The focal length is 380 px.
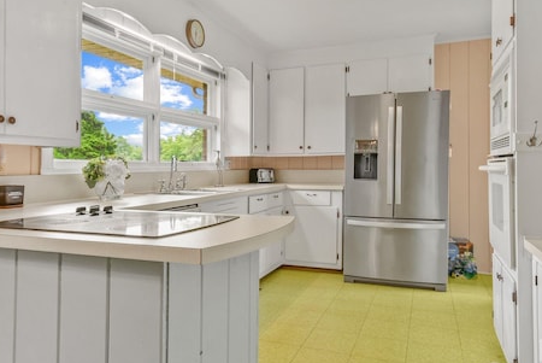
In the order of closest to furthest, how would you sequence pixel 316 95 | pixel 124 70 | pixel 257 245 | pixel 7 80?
pixel 257 245 < pixel 7 80 < pixel 124 70 < pixel 316 95

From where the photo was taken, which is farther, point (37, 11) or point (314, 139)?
point (314, 139)

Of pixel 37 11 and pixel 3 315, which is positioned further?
pixel 37 11

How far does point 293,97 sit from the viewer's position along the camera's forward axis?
4.38 m

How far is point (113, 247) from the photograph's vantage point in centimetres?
103

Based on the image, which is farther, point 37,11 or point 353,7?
point 353,7

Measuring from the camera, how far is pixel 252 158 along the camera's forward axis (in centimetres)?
472

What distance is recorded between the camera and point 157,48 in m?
3.04

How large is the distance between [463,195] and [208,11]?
319 cm

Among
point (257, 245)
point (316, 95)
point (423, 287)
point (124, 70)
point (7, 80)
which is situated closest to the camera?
point (257, 245)

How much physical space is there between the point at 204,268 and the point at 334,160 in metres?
3.49

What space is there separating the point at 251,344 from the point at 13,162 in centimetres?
155

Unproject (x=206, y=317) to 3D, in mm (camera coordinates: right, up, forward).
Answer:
(-193, -406, 1179)

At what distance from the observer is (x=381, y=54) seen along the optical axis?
4.01 meters

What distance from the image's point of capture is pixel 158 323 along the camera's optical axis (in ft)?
3.40

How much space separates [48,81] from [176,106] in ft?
5.48

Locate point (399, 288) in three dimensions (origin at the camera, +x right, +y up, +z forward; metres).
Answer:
(1.20, -0.99, 3.60)

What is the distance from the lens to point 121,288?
1.09 m

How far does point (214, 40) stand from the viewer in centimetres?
342

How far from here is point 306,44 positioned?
4.15 meters

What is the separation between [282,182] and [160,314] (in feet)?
12.2

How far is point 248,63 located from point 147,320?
11.2 ft

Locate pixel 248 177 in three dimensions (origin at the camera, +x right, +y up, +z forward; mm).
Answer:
(-269, 54, 4622)
